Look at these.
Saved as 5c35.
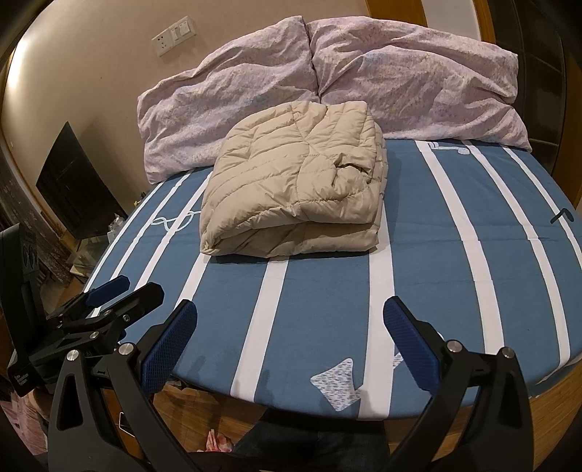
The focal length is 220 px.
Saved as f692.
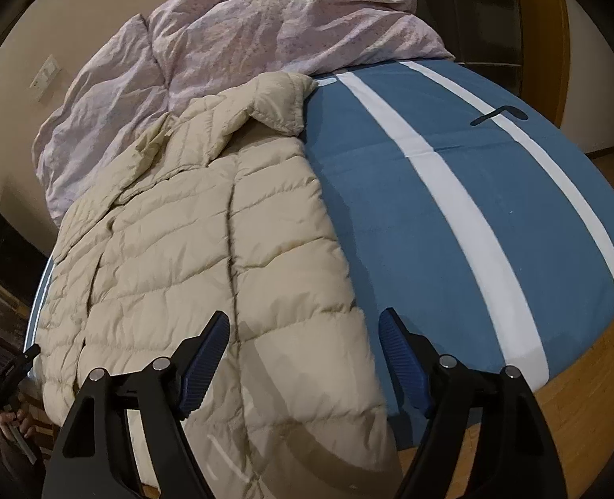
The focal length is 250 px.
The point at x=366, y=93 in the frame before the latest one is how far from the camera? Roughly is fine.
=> ~408 mm
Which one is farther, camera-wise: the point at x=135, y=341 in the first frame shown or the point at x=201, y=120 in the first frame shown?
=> the point at x=201, y=120 in the first frame shown
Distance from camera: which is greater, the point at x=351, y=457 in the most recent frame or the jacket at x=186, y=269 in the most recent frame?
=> the jacket at x=186, y=269 in the most recent frame
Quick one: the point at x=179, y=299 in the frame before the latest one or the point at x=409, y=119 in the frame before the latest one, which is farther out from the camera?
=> the point at x=409, y=119 in the frame before the latest one
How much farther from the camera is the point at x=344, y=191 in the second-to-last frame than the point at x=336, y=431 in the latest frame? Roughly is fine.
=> 162 mm
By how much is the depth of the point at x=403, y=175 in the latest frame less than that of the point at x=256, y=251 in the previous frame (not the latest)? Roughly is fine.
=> 122 mm
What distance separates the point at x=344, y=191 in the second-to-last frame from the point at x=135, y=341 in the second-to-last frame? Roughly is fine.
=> ~369 mm
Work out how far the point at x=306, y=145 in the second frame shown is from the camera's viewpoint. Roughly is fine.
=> ~239 mm
